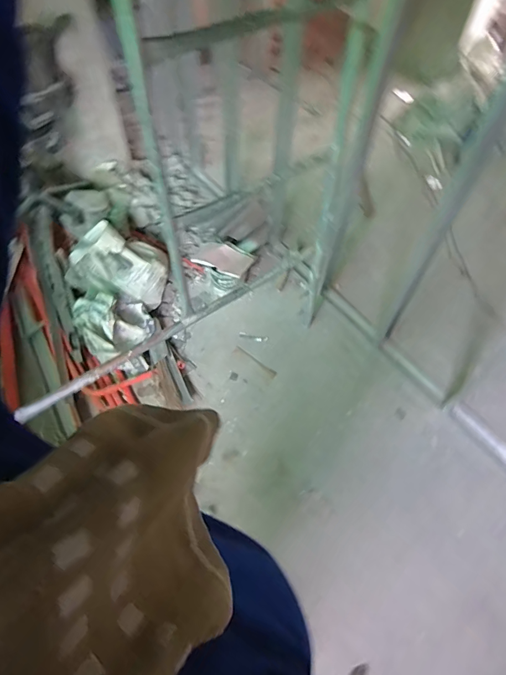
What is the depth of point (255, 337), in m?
1.860
